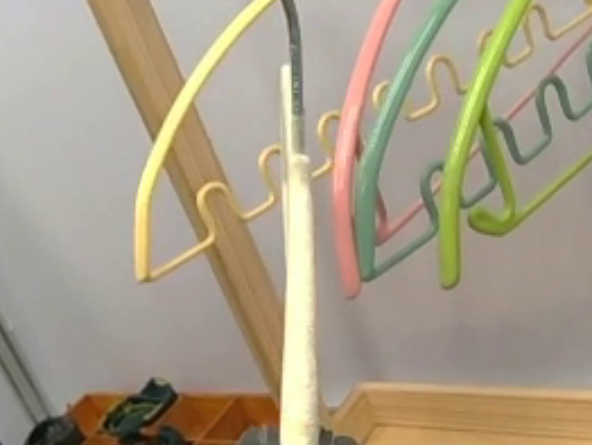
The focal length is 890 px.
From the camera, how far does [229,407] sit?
1.007 meters

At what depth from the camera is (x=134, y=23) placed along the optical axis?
26.85 inches

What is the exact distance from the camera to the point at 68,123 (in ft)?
3.312

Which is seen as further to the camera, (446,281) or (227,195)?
(227,195)

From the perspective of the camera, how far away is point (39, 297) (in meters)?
1.156

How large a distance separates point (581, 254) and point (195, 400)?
0.481 metres

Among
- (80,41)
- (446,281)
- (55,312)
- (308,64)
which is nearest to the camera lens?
(446,281)

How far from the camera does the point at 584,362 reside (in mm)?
886

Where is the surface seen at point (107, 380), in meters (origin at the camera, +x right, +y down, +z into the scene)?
(-0.253, 0.212, 1.175)

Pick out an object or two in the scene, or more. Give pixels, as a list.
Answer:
- bare hanger (297,247)

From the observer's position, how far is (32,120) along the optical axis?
1.028 metres

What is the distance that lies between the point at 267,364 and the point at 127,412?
1.129 feet

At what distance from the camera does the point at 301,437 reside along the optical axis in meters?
0.129

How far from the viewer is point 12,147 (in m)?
1.058

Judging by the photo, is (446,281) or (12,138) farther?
(12,138)

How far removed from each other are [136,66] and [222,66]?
0.232 meters

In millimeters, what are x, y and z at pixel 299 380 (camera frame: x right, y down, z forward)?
(1, 26, 143)

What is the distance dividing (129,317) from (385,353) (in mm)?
332
